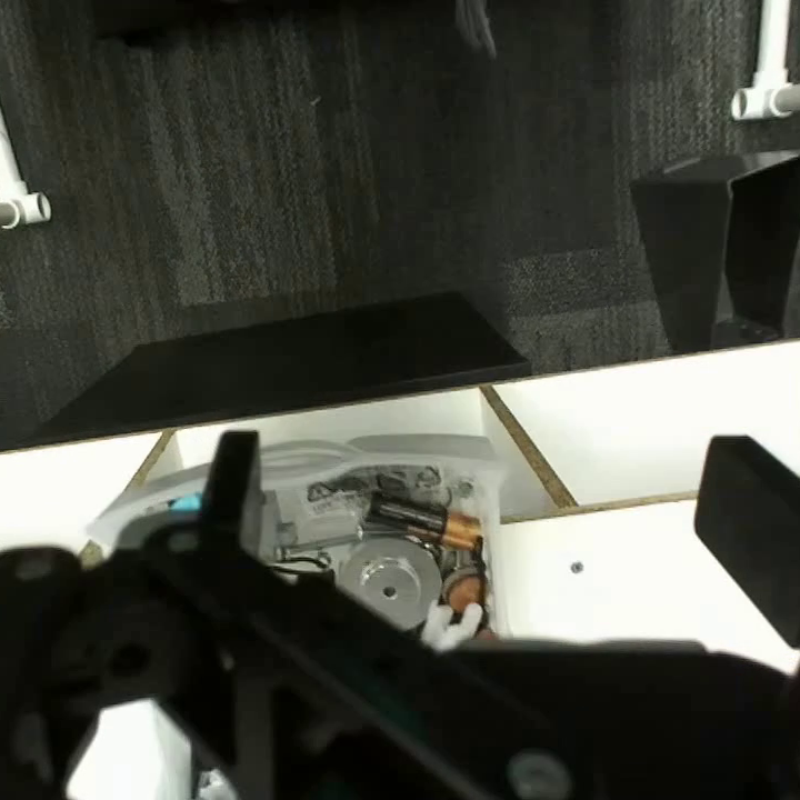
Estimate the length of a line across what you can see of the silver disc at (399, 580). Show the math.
Real size ≈ 4.1 cm
Edges: (355, 551), (433, 603)
Apparent size = √((433 − 355)² + (603 − 551)²) = 94 px
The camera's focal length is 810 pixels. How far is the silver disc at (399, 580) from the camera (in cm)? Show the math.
Distance = focal length × real size ÷ apparent size = 810 × 4.1 ÷ 94 = 35.3 cm
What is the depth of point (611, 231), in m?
1.212
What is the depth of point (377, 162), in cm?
118.9
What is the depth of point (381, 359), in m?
0.902
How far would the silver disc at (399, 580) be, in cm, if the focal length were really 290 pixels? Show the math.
Distance = focal length × real size ÷ apparent size = 290 × 4.1 ÷ 94 = 12.6 cm
